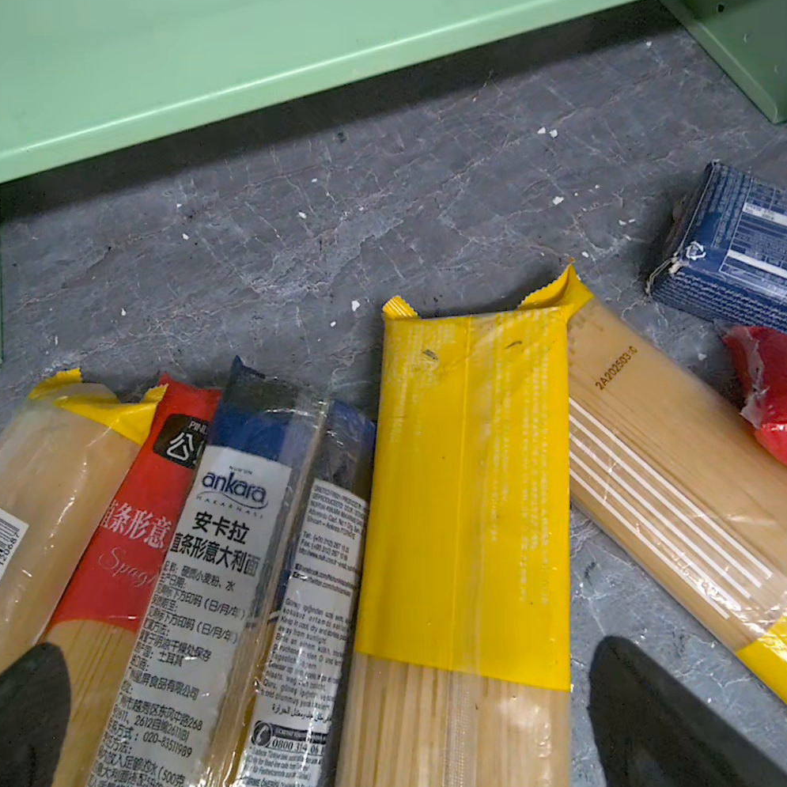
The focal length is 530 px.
<question>is the wide Barilla box at (776, 259) too far away for the fingertips if they can only reach 200 millimetres?</question>
<answer>yes</answer>
<question>Which way across the photo must the yellow-topped bag at (454, 737) be dragged so that it reaches the wide Barilla box at (776, 259)? Answer right or left.</question>
<answer>right</answer>
<question>With respect to the picture, does the wide Barilla box at (776, 259) head down or up to reach the yellow-topped bag at (454, 737)?</question>
<answer>down</answer>
